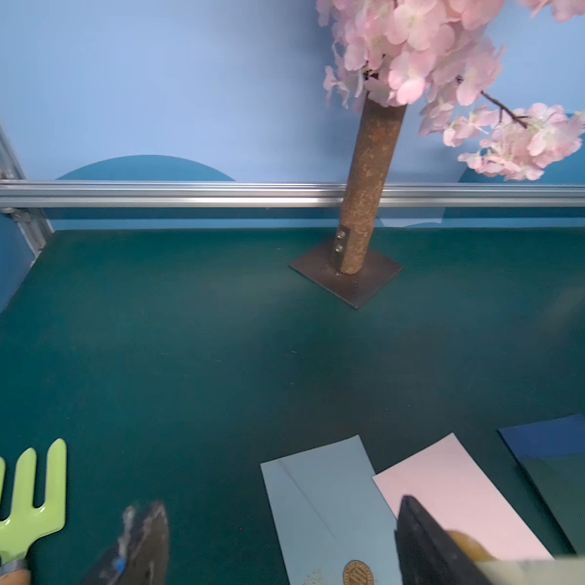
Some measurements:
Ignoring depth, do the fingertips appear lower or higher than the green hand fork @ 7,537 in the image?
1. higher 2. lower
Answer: 1. higher
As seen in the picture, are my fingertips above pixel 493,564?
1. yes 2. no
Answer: 1. yes
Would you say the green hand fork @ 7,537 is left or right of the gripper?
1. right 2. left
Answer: 2. left
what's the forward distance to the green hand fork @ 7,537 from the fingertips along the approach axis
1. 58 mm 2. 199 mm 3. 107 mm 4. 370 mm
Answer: 3. 107 mm
